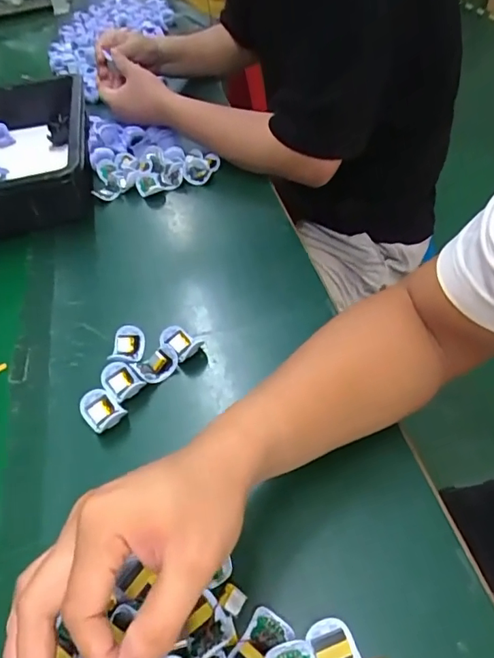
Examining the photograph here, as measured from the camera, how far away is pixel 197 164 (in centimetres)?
72.9

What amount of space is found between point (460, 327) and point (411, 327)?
0.04 meters

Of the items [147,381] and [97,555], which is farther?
[147,381]

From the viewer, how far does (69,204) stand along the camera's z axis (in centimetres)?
65.9

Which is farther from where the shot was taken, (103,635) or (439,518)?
(439,518)

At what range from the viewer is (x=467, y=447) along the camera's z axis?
1306mm

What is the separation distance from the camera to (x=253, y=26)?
915 mm

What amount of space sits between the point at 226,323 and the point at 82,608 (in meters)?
0.32

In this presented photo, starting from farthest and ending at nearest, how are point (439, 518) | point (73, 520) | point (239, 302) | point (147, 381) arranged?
point (239, 302), point (147, 381), point (439, 518), point (73, 520)

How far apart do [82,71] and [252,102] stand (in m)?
0.48

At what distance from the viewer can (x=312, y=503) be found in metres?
0.37

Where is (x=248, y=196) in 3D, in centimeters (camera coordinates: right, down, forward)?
(0.1, -18.6, 70.3)

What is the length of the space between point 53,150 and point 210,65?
354 millimetres

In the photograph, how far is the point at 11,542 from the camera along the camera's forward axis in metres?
0.39

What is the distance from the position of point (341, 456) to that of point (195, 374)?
17.1 cm

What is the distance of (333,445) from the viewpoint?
37.1cm

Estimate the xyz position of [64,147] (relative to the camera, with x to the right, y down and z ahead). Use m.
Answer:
(-0.303, -0.303, 0.837)

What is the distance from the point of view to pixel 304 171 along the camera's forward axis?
2.266ft

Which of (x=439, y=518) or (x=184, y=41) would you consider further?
(x=184, y=41)

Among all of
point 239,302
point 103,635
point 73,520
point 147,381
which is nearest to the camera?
point 103,635

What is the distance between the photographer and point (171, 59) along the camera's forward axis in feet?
2.88

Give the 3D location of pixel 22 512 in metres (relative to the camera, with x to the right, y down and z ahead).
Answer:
(-0.179, 0.147, 0.402)

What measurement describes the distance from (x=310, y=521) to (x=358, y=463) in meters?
0.06
